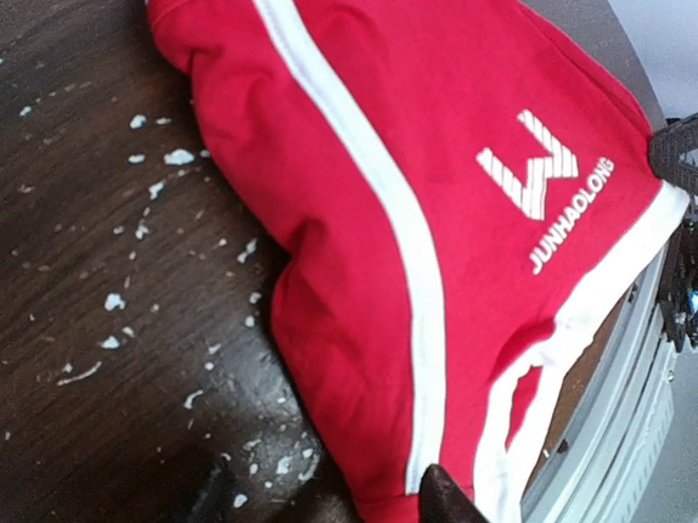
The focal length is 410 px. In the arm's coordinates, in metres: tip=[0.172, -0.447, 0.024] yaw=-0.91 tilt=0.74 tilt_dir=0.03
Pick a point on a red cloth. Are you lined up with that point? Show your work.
Red cloth: pixel (443, 162)
Spot straight below the gripper: (301, 467)
Gap right in the picture ~ 0.039 m
Gap up in the picture ~ 0.090 m
Picture right, in the arm's axes = (cos(yaw), sin(yaw)) = (cos(-0.91), sin(-0.91)) = (0.614, -0.790)
Picture up, in the arm's axes = (-sin(yaw), cos(yaw)) = (0.790, 0.614)
Move = gap right * picture right + gap up * picture up = 0.039 * (0.614, -0.790) + 0.090 * (0.790, 0.614) = (0.095, 0.024) m
Target = tip + move = (0.172, -0.447) + (0.095, 0.024) = (0.267, -0.423) m
Length of the move = sqrt(0.095**2 + 0.024**2) = 0.098 m
Lined up (within 0.02 m)? 0.098 >= 0.02, so no
